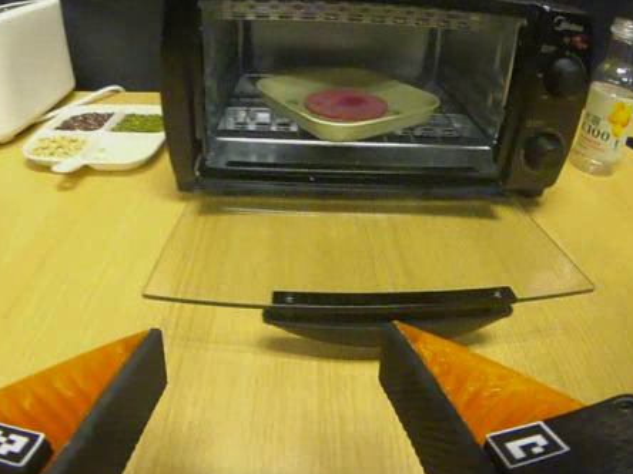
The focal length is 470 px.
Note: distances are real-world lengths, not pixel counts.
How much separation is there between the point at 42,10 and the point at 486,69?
19.85 inches

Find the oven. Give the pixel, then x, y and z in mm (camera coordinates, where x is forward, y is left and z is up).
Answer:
(369,87), at (411, -53, 160)

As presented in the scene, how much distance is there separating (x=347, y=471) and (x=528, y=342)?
0.449 ft

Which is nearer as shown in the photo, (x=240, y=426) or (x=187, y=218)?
(x=240, y=426)

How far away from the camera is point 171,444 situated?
0.193m

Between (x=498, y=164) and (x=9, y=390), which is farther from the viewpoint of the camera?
(x=498, y=164)

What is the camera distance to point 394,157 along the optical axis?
0.353 metres

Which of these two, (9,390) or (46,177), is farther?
(46,177)

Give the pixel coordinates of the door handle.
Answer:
(388, 305)

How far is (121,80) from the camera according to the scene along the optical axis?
1.958 feet

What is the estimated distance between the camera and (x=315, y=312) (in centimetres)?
22.3

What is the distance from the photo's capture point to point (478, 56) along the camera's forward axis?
0.355m

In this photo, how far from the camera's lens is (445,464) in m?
0.095

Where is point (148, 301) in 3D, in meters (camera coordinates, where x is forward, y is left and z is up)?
(0.270, 0.102, -0.049)

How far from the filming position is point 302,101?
38.4 cm

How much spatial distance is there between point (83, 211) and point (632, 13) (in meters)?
0.869

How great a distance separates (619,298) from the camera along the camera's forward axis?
275 mm

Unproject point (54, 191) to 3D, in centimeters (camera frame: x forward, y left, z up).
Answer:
(35.8, 23.2, 3.6)

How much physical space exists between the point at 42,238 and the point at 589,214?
456 mm
